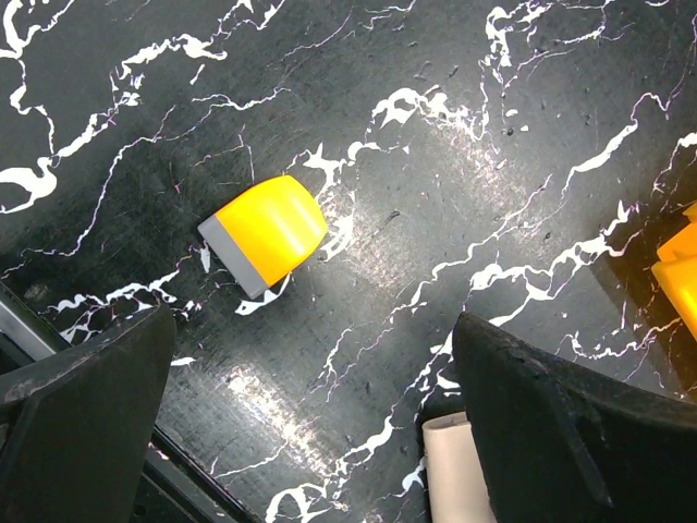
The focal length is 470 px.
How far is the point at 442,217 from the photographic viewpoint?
26.3 centimetres

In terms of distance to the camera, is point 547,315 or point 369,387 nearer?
point 369,387

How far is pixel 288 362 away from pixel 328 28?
173mm

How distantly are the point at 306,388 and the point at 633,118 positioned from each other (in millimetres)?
245

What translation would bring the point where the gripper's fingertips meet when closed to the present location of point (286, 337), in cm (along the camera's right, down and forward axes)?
(-2.0, 2.1, 9.8)

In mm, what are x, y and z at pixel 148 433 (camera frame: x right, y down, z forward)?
(-56, 48, 127)

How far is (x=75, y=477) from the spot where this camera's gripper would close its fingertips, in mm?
77

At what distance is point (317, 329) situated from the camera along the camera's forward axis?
0.823 ft

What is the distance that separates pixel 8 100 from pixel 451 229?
0.228 metres

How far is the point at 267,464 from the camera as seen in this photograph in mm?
251

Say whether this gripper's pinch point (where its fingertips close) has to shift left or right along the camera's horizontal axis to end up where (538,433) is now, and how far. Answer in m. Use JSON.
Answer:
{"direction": "right", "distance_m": 0.050}

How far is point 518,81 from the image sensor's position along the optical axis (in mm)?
267

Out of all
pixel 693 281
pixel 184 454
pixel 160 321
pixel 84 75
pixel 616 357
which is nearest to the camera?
pixel 160 321

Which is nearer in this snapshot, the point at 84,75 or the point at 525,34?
the point at 84,75

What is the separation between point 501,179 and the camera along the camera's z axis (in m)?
0.269

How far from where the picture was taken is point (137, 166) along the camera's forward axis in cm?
22.1

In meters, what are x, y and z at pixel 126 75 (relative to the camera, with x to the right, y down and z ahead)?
(-0.105, -0.088, 0.217)

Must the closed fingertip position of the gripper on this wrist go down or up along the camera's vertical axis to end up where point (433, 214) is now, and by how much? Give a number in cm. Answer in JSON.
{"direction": "up", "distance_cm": 4.5}

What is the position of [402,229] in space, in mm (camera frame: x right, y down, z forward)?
(29, -17, 258)

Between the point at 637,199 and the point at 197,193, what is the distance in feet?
0.839

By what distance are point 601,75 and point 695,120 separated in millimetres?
70

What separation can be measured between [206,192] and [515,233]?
17.2cm

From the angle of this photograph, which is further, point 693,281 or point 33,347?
point 693,281

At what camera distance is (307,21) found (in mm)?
235

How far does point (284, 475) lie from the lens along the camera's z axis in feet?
0.832

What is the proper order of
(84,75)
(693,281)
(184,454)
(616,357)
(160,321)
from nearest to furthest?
1. (160,321)
2. (84,75)
3. (184,454)
4. (693,281)
5. (616,357)

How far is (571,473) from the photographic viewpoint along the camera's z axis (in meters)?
0.083
